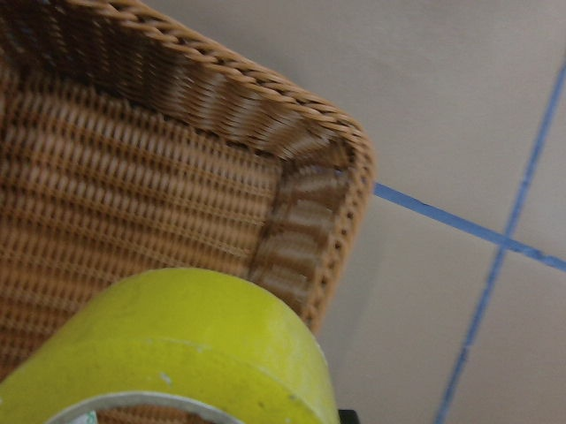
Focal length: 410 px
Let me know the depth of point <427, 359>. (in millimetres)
Looking through the camera, point <427, 359> is about 370 millimetres away.
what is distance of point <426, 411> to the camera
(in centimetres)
Relative to the camera, point <426, 411> sits at a depth of 37.8 centimetres.
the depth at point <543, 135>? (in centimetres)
From where the picture was taken, point <543, 135> is about 37.5 centimetres away.
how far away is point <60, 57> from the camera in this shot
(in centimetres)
The distance from the camera to point <60, 57> is 23.2 centimetres.
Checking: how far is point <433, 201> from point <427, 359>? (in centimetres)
Measured in 3D, the distance from point <433, 201> to point <427, 359> is 14.4 centimetres.
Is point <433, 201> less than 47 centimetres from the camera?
yes
